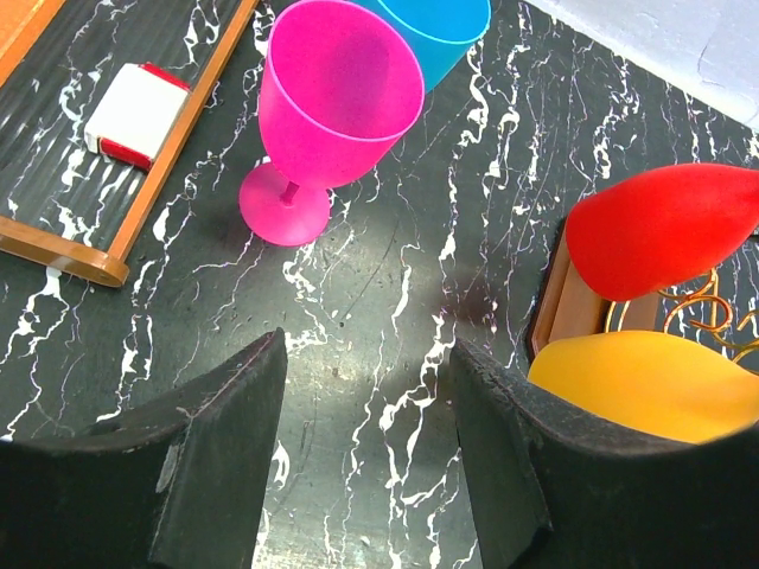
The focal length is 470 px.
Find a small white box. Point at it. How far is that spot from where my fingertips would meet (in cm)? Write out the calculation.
Where the fingertips would meet: pixel (365, 346), depth ≈ 14.9 cm
Small white box: pixel (127, 129), depth ≈ 32.7 cm
Ahead = object depth − fingertip depth = 32.7 − 14.9 = 17.8 cm
Right of the fingertips ≈ -17.1 cm
Down from the fingertips ≈ -13.1 cm
Distance = √(ahead² + right² + down²) = √(17.8² + (-17.1)² + (-13.1)²) = 27.9 cm
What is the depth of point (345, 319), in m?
0.374
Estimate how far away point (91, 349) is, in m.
0.305
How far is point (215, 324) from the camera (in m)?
0.337
